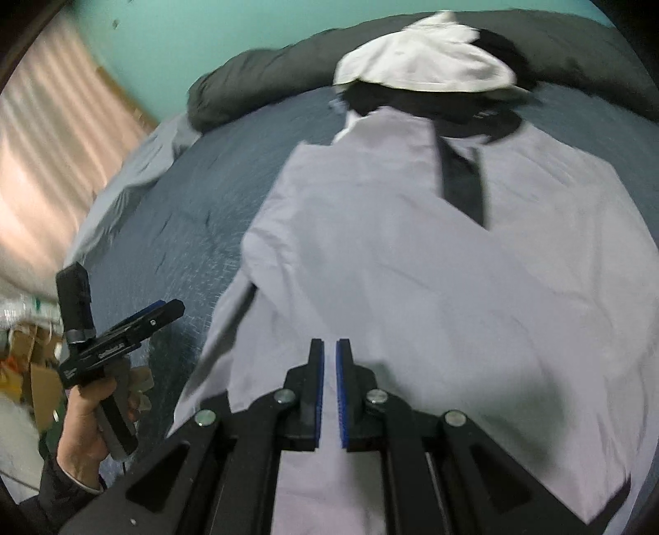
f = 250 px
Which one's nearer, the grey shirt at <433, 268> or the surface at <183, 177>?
The grey shirt at <433, 268>.
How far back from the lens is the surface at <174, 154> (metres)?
Approximately 0.845 metres.
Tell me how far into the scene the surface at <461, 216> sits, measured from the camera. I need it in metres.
Approximately 0.176 metres.
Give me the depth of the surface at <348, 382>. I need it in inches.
Approximately 3.5 inches.
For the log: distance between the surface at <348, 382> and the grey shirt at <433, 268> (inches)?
Approximately 4.4 inches.
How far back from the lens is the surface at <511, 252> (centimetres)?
Approximately 15.3 centimetres.
